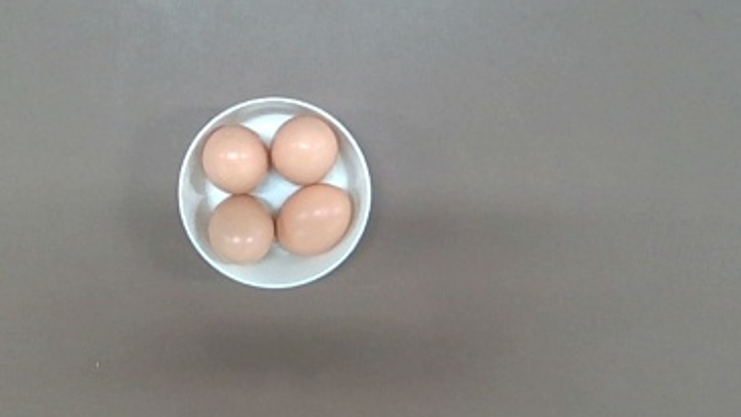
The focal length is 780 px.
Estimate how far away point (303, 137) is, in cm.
47.0
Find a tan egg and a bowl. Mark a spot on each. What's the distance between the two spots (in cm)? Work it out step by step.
Tan egg: at (305, 146), depth ≈ 47.0 cm
Bowl: at (282, 268), depth ≈ 50.6 cm
Offset in the image plane ≈ 7.5 cm
Depth offset = 50.6 - 47.0 = 3.6 cm
Straight-line distance = √(offset in the image plane² + depth offset²) = √(7.5² + 3.6²) = 8.3 cm
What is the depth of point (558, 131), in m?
0.51
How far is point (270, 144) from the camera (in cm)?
49.8
